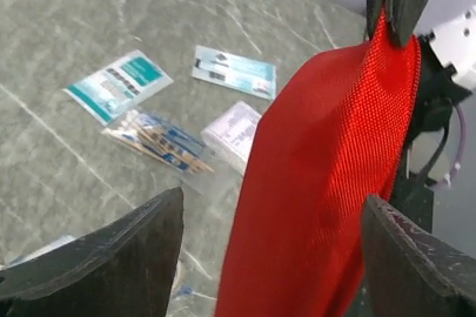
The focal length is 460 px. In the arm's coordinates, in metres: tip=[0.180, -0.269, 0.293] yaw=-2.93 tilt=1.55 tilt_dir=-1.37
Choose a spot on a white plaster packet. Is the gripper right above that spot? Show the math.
White plaster packet: at (129, 80)
Spot straight below the gripper: (227, 266)
Error right in the image ≈ -0.081 m
Error up in the image ≈ 0.284 m
Image right, in the arm's axes = (cos(yaw), sin(yaw)) = (cos(-2.93), sin(-2.93)) = (-0.978, -0.210)
Image up, in the arm's axes = (-sin(yaw), cos(yaw)) = (0.210, -0.978)
Move = error right × image right + error up × image up = -0.081 × (-0.978, -0.210) + 0.284 × (0.210, -0.978) = (0.139, -0.261) m
New position = tip + move = (0.180, -0.269) + (0.139, -0.261) = (0.319, -0.530) m
Distance to move = √(0.139² + (-0.261)²) = 0.296 m
Lined up (within 0.02 m)? 0.296 ≥ 0.02, so no
